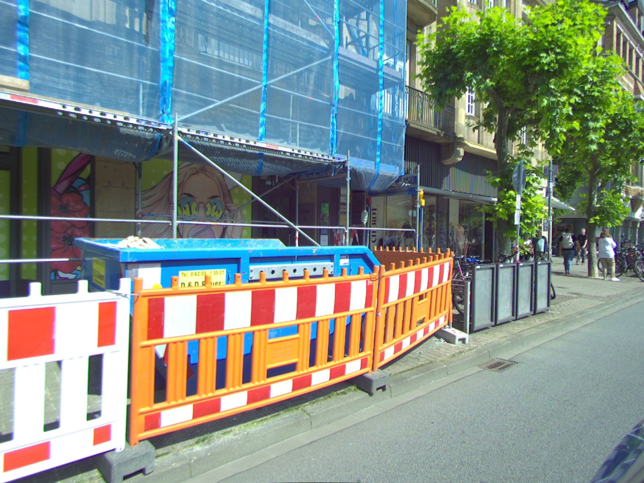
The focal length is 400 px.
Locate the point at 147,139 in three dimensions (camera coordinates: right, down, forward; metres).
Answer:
(-2.31, -1.30, 5.26)

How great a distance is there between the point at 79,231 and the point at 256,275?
463cm

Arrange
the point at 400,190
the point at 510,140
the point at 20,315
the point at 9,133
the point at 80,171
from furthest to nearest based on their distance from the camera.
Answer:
the point at 510,140 → the point at 400,190 → the point at 80,171 → the point at 20,315 → the point at 9,133

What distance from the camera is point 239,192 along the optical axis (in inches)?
337

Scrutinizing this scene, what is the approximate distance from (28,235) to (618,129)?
15.6m

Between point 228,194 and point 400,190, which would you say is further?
point 400,190

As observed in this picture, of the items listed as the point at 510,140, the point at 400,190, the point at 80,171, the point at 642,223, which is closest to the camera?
the point at 80,171

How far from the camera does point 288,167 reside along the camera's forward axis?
6777mm

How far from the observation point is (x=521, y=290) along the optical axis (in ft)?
22.5

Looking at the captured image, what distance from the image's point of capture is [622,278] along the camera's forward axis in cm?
1375

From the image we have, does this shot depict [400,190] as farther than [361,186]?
Yes

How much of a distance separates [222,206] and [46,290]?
6288 mm

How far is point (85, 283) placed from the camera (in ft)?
7.20

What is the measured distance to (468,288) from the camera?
5797mm

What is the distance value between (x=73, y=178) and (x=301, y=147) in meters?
3.79

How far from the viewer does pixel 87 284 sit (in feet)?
7.29

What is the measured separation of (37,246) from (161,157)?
7.81ft

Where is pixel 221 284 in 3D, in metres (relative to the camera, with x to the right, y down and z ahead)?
(-0.86, 0.36, 3.42)

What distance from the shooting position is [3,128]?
172 inches

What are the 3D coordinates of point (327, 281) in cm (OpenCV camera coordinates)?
(5, 39, 397)

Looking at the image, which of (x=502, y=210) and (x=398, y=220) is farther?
(x=398, y=220)

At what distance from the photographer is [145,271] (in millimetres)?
2990

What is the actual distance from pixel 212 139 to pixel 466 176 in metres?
10.8
